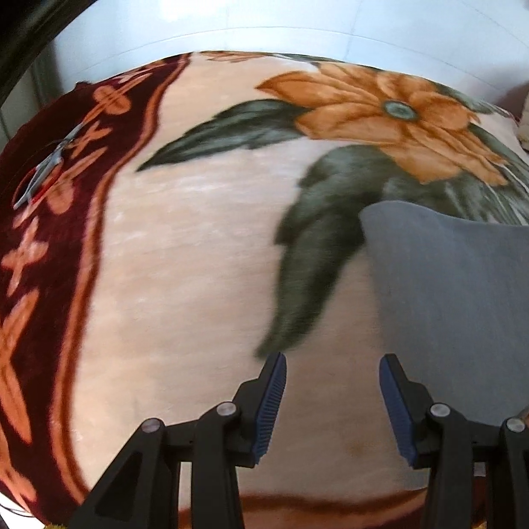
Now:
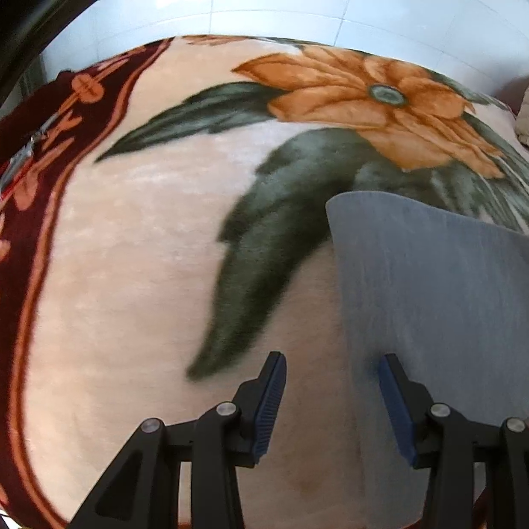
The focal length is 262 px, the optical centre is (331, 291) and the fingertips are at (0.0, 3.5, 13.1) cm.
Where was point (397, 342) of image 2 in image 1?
[419, 329]
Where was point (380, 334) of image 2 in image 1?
[406, 321]
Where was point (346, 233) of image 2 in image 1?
[375, 237]
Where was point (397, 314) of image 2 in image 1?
[418, 305]
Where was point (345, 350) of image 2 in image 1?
[384, 332]
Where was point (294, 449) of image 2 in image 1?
[349, 415]
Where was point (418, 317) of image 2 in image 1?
[437, 308]
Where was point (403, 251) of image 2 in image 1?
[422, 250]
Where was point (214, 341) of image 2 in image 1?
[279, 326]
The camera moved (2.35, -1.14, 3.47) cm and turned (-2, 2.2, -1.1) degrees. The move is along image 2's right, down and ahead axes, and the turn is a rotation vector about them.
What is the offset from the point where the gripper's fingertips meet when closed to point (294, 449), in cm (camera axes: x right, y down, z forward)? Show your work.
In image 1: (349, 415)
Lens distortion: too large to triangulate
Depth ≈ 12.0 cm
Right of the camera ≈ -1.9 cm
Down from the camera ≈ 8.3 cm
Offset = (right, down, depth) − fingertips = (-1.9, 8.3, 12.0) − (0.0, 3.5, 13.1) = (-1.9, 4.8, -1.1) cm
Would the fingertips close on that exact spot? no
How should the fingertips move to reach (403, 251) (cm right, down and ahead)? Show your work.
In image 1: (422, 250)
Lens distortion: too large to triangulate
Depth ≈ 16.3 cm
Right of the camera ≈ 4.7 cm
Down from the camera ≈ -2.6 cm
Offset = (right, down, depth) − fingertips = (4.7, -2.6, 16.3) − (0.0, 3.5, 13.1) = (4.7, -6.1, 3.2) cm
Would the fingertips close on that exact spot? no
